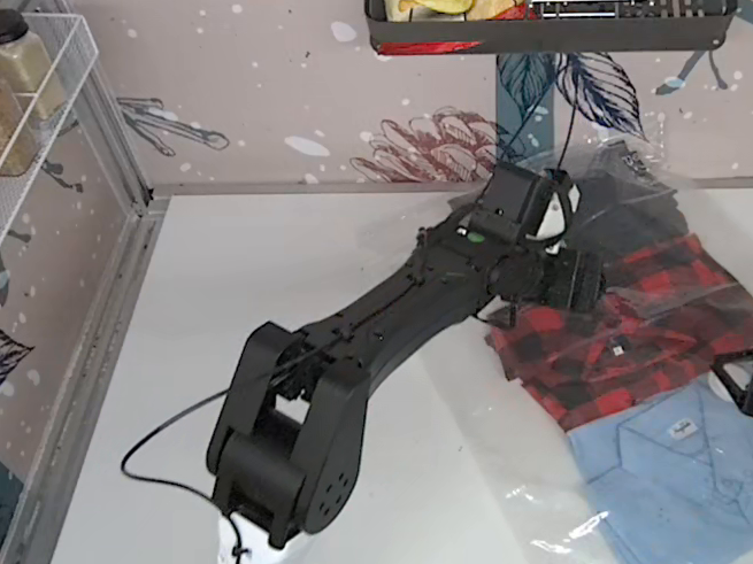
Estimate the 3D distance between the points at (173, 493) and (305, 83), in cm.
70.9
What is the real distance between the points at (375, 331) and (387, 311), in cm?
2.6
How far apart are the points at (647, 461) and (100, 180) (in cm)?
85.8
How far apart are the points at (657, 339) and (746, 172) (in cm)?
37.8
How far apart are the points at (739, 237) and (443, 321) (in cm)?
61.2
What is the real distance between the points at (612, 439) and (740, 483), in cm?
14.6
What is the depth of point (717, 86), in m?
1.190
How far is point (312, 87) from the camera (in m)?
1.159
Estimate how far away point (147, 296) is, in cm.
112.4
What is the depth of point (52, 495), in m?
0.957
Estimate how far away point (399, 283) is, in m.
0.676
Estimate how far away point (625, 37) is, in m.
0.928
